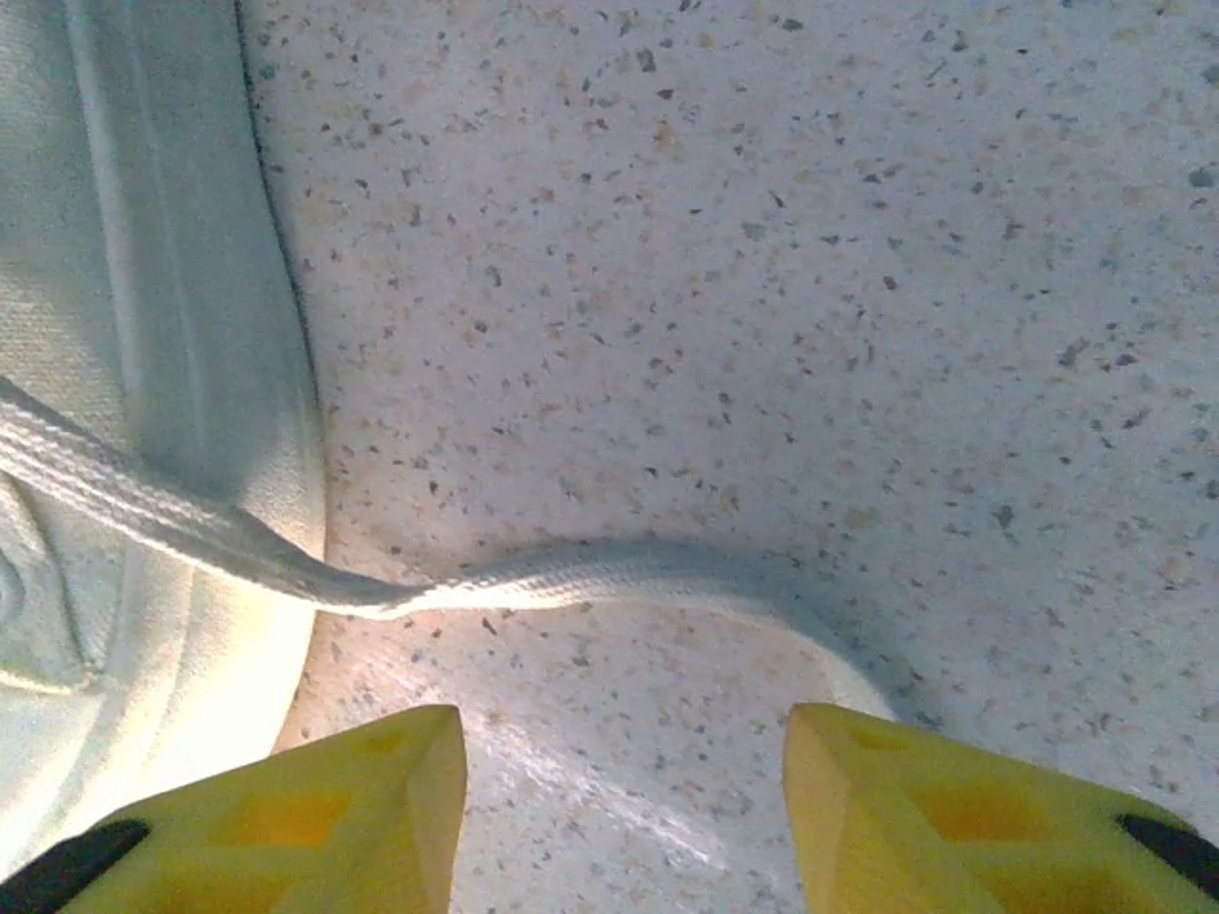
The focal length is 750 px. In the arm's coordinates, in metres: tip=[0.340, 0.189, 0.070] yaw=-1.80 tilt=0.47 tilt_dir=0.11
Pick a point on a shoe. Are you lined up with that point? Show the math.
Shoe: pixel (149, 322)
Spot straight below the gripper: (671, 629)
Gap right in the picture ≈ -0.093 m
Gap up in the picture ≈ 0.061 m
Picture right, in the arm's axes = (cos(yaw), sin(yaw)) = (cos(-1.80), sin(-1.80)) = (-0.227, -0.974)
Picture up, in the arm's axes = (-sin(yaw), cos(yaw)) = (0.974, -0.227)
Move = gap right * picture right + gap up * picture up = -0.093 * (-0.227, -0.974) + 0.061 * (0.974, -0.227) = (0.081, 0.077) m
New position = tip + move = (0.340, 0.189) + (0.081, 0.077) = (0.421, 0.266) m
Length of the move = sqrt(0.081^2 + 0.077^2) = 0.112 m
Lined up (within 0.02 m)? 0.112 >= 0.02, so no
